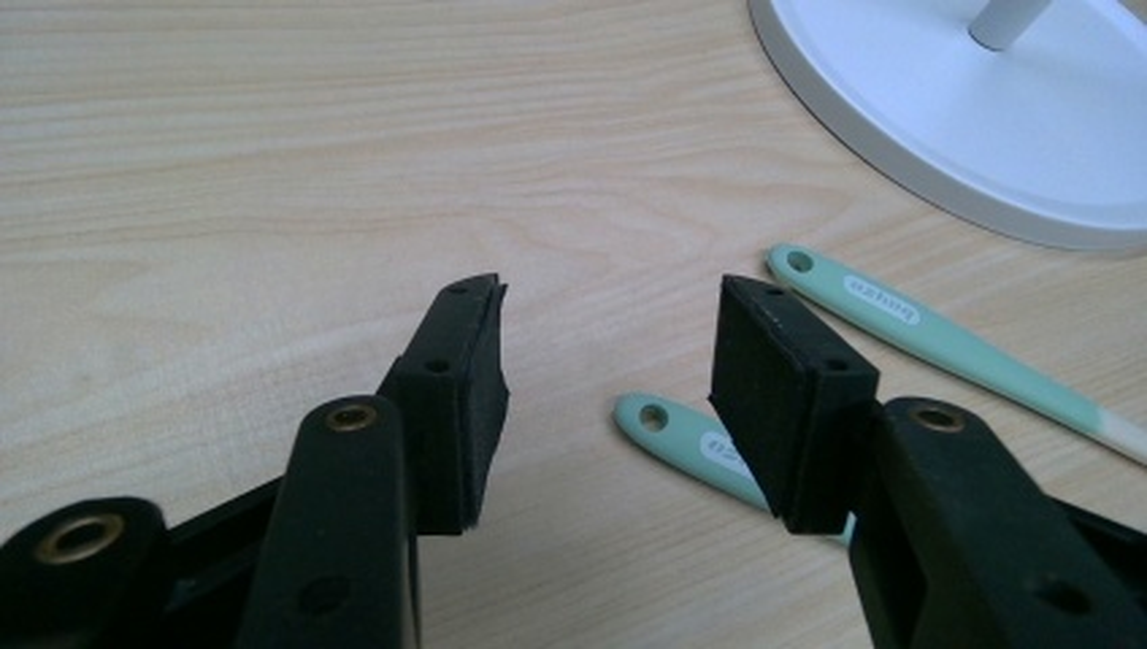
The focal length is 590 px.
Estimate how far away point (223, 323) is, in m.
0.14
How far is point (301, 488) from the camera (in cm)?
6.1
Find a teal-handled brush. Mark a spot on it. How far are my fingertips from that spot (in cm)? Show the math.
Where the fingertips would meet: at (625, 335), depth ≈ 11.2 cm
Teal-handled brush: at (837, 287), depth ≈ 17.1 cm
Forward = object depth - fingertip depth = 17.1 - 11.2 = 5.9 cm
Right of the fingertips ≈ 6.7 cm
Down from the fingertips ≈ -1.3 cm
Distance = sqrt(forward^2 + right^2 + down^2) = sqrt(5.9^2 + 6.7^2 + (-1.3)^2) = 9.0 cm
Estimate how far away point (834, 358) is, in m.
0.08
